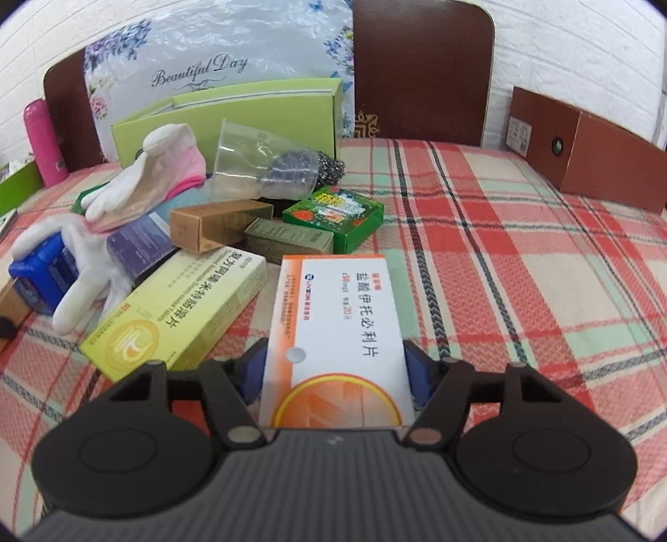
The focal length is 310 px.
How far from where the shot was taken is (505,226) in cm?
25.9

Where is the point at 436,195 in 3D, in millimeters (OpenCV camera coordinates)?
(103, -75, 296)

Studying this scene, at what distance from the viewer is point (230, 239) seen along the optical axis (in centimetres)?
21.0

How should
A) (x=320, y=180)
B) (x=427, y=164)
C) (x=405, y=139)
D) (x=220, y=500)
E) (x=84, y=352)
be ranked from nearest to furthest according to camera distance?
(x=220, y=500) → (x=84, y=352) → (x=320, y=180) → (x=427, y=164) → (x=405, y=139)

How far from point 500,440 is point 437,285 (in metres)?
0.160

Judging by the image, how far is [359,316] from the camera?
0.469 ft

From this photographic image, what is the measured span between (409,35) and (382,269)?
1.258 feet

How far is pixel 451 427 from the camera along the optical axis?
0.059 metres

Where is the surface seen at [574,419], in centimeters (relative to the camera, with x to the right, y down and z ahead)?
(5.6, 3.5, 4.9)

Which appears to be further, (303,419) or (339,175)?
(339,175)

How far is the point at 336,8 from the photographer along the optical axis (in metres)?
0.318

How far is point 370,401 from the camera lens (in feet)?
0.360

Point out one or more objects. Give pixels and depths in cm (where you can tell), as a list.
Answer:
- green box (334,217): 23.3 cm
- clear plastic cup (259,167)
- open lime-green box (234,117)
- brown box (217,225): 19.3 cm
- yellow medicine box (179,313): 15.8 cm
- olive box (288,242): 20.5 cm

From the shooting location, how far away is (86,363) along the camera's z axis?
0.145 m

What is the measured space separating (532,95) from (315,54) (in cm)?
32.0

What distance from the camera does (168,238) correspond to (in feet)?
0.658

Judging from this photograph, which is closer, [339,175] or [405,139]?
[339,175]

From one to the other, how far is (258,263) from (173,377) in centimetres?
11.8
